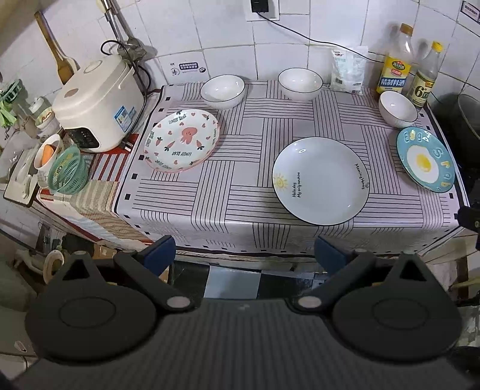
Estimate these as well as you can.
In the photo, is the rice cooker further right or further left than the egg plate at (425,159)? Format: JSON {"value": "left"}
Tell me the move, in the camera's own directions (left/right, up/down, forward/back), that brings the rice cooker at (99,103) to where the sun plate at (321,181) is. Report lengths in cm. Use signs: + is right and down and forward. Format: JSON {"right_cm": 53.1, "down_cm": 20.0, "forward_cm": 0.1}
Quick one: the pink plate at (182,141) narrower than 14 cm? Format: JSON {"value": false}
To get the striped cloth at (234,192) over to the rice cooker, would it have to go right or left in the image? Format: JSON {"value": "left"}
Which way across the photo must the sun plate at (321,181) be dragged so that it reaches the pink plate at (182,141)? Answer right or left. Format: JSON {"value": "left"}
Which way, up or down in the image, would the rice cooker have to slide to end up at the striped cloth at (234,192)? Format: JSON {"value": "down"}
